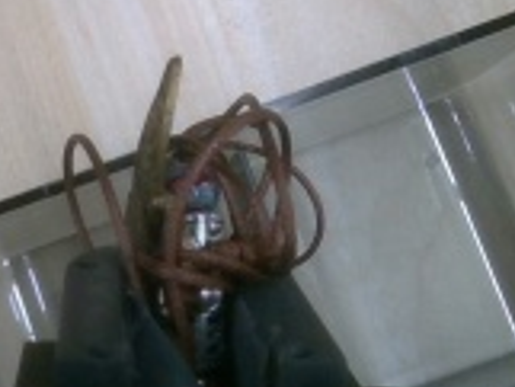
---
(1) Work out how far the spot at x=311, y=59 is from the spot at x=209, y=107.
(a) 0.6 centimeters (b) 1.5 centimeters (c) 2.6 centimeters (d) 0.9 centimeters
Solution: c
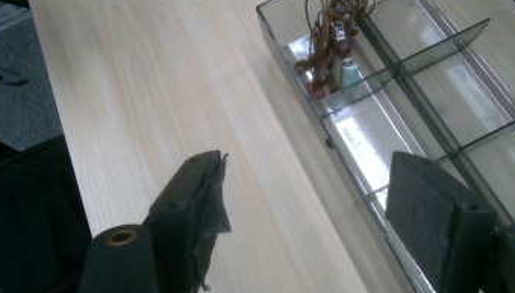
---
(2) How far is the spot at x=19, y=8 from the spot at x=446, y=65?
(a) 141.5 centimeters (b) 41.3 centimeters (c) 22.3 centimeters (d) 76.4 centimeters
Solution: a
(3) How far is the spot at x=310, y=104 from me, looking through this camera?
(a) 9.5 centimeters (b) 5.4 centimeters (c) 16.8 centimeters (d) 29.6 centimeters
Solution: c
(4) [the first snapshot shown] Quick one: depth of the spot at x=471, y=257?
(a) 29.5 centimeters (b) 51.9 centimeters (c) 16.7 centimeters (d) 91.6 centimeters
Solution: c
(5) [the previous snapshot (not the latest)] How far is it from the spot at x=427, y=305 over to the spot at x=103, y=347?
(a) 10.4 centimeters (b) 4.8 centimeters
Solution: a
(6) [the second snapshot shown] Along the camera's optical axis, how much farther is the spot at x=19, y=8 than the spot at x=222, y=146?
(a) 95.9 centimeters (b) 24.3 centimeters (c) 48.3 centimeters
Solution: a
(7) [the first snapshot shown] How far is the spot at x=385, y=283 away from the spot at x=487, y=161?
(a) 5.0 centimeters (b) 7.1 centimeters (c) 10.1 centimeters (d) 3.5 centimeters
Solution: d
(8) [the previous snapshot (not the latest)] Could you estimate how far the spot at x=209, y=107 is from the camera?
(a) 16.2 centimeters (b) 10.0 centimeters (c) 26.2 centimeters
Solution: a
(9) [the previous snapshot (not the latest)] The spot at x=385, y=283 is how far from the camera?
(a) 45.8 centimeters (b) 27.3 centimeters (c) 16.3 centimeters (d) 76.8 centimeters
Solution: c
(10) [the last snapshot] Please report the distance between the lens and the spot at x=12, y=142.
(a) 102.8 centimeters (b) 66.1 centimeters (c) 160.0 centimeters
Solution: a
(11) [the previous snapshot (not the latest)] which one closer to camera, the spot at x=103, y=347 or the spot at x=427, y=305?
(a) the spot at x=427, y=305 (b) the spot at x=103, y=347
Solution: b
